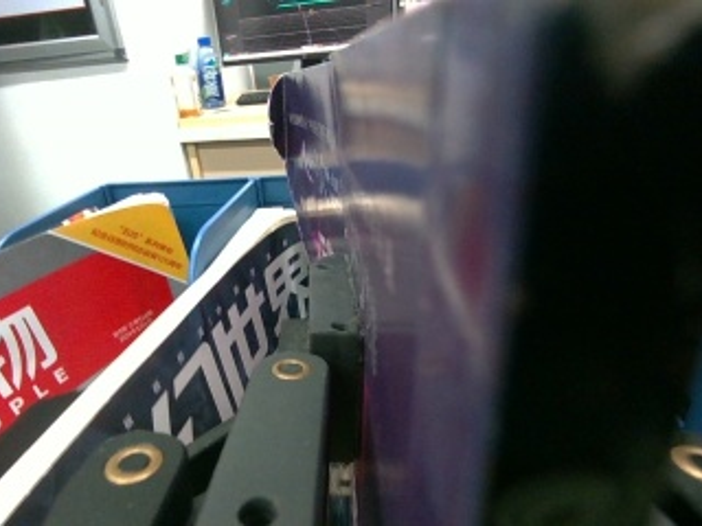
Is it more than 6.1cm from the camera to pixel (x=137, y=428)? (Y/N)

Y

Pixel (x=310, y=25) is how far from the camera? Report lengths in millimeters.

1595mm

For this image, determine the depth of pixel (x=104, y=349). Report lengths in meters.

0.205m

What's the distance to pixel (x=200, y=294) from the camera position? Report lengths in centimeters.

15.2cm

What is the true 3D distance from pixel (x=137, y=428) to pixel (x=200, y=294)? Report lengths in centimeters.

4.7cm

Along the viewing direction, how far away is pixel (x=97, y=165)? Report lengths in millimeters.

1447mm

